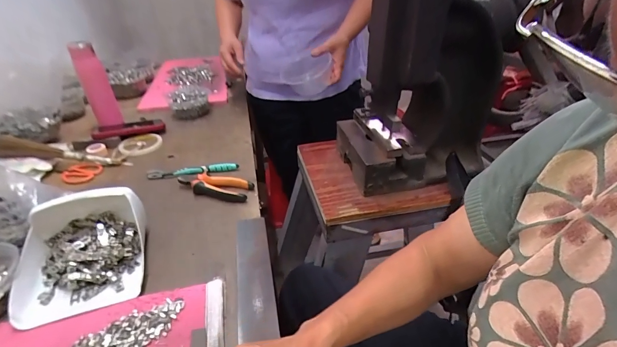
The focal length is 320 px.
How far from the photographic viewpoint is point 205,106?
92.1 centimetres

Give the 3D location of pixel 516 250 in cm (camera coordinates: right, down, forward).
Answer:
(18.6, 6.9, 28.2)

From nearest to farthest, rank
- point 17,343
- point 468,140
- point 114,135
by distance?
point 17,343 < point 468,140 < point 114,135

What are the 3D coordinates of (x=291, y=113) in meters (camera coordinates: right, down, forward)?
(-0.054, -0.195, 1.031)

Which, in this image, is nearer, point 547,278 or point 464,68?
point 547,278

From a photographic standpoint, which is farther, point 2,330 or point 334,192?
point 334,192

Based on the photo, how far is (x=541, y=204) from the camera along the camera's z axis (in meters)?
0.256

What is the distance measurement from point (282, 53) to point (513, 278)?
2.650 ft

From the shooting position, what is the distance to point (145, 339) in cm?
36.5

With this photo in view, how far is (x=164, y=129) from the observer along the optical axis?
0.840m

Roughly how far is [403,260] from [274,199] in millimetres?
1168

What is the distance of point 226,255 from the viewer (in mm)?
476

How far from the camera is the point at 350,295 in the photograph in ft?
1.260

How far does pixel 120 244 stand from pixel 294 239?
60.3 cm

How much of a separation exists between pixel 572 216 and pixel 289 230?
0.801 m

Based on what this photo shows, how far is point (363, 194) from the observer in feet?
2.114

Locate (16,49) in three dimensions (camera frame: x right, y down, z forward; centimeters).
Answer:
(-96.1, -40.9, 103.8)

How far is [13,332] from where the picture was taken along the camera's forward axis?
14.83 inches

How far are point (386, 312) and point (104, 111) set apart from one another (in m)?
0.903

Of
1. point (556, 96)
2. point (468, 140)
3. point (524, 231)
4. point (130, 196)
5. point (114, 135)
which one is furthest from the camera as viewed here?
point (114, 135)

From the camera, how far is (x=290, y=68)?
88.2 cm

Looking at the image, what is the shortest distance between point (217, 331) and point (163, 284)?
0.136 meters

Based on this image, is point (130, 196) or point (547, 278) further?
point (130, 196)
